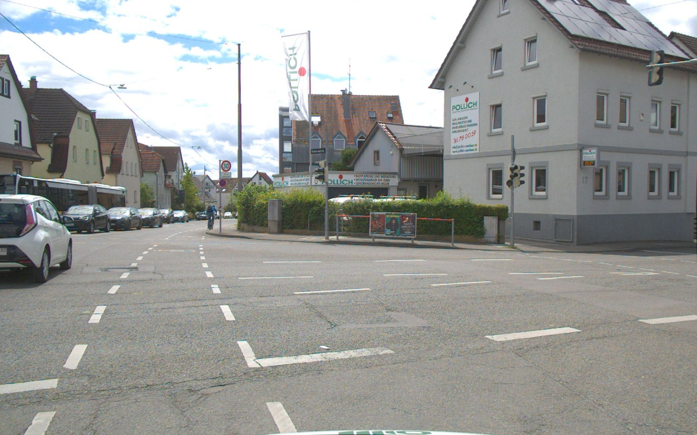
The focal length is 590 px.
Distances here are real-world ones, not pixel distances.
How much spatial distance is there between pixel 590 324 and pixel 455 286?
3030mm

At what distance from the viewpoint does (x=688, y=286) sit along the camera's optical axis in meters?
12.6

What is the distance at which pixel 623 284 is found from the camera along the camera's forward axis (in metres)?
12.2

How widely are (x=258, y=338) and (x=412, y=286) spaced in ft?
14.7

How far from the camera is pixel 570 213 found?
2613 centimetres

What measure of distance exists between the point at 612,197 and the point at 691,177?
6.40 meters

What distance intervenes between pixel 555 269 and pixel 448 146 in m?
19.6

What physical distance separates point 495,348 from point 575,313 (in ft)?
9.21

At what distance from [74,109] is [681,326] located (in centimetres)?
5287

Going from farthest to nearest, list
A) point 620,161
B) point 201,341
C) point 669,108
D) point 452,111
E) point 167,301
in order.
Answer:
1. point 452,111
2. point 669,108
3. point 620,161
4. point 167,301
5. point 201,341

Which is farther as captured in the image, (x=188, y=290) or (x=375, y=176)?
(x=375, y=176)

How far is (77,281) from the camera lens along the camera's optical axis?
32.7ft

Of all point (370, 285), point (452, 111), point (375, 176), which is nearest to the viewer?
point (370, 285)

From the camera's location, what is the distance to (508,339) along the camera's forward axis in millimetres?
7111

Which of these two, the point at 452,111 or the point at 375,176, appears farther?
the point at 375,176

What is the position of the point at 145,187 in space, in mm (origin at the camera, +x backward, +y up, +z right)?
(-74216, 3222, -26451)

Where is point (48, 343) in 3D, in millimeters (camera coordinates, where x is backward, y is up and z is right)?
(-5884, -1237, -3074)

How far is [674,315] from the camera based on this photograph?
9.25 metres

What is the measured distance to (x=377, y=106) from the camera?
216 feet

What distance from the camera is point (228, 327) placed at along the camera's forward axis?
6956 millimetres

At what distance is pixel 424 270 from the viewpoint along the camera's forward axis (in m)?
12.9

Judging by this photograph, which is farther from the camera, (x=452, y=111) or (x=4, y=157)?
(x=4, y=157)

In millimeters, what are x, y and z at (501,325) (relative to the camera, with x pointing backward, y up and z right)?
(-7780, -1416, 1953)
